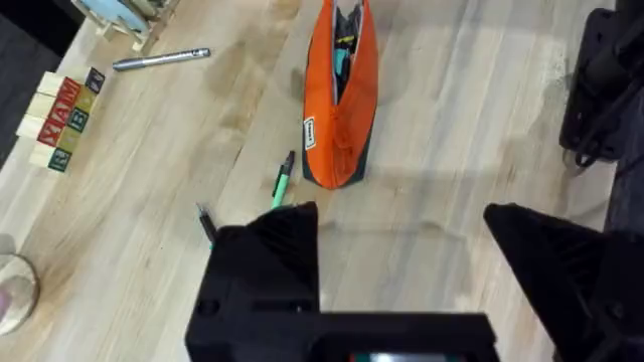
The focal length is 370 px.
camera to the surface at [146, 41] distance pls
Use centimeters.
52.6 centimeters

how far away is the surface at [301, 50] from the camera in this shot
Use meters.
0.515 meters

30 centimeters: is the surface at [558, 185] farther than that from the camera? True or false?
true

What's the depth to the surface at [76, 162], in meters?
0.506 meters

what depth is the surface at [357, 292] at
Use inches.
17.0 inches

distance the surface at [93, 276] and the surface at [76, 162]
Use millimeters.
160 millimeters

